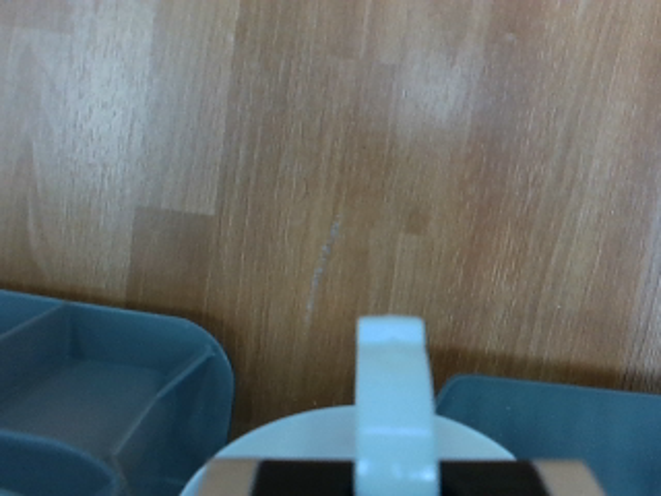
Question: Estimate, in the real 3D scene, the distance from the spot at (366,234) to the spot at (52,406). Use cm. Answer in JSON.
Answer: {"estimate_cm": 10.9}

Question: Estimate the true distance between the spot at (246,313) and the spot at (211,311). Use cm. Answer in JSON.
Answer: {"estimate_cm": 1.2}

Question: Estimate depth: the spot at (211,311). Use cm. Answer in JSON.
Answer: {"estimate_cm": 22.3}

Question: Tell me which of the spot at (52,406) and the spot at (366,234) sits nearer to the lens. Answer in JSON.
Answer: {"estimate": "spot at (52,406)"}

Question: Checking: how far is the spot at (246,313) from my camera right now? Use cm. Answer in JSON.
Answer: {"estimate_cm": 22.3}

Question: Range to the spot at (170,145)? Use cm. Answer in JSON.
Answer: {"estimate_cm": 21.5}

